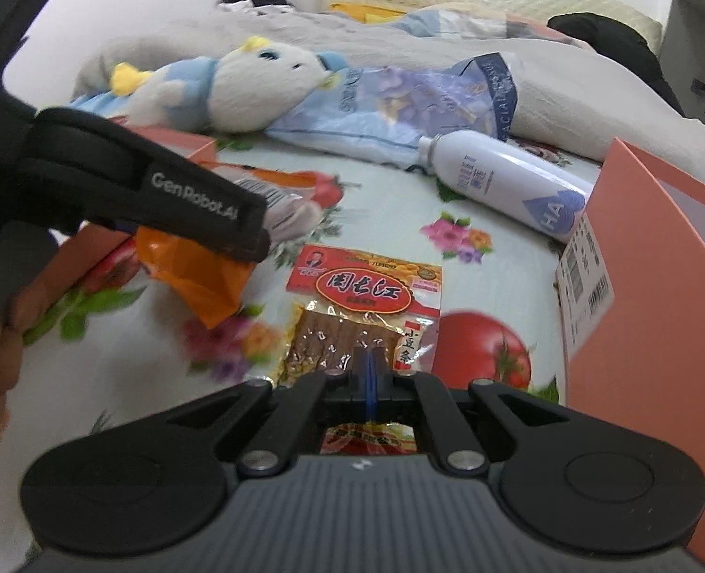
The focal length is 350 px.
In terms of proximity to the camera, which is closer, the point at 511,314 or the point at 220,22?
the point at 511,314

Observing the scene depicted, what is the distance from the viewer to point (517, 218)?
27.1cm

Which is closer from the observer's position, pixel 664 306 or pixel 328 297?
pixel 664 306

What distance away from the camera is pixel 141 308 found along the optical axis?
0.616 feet

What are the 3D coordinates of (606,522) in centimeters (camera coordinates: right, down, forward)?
(3.8, 3.7, 3.3)

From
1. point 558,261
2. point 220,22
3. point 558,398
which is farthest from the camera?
point 220,22

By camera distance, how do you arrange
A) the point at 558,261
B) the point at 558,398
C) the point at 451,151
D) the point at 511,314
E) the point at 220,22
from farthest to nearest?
the point at 220,22, the point at 451,151, the point at 558,261, the point at 511,314, the point at 558,398

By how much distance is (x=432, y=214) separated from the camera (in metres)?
0.28

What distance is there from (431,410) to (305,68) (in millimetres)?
356

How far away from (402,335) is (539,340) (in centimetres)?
10.9

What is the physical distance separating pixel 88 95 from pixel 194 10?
1.10 meters

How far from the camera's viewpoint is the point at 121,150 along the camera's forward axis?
69 millimetres

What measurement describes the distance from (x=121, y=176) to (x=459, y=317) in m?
0.19

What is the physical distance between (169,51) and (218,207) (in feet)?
1.86

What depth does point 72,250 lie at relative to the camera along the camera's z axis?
18.0 cm

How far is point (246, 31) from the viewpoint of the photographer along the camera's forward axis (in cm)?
47.1

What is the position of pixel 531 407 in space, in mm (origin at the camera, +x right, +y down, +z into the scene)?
(43, 30, 74)

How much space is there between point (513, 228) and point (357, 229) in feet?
0.44

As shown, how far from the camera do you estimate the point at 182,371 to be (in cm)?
16.4

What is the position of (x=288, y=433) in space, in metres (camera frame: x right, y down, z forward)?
(-0.013, 0.030, 0.067)

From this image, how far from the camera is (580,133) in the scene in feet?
1.29

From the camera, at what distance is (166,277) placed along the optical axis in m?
0.16

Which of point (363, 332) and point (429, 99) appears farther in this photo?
point (429, 99)
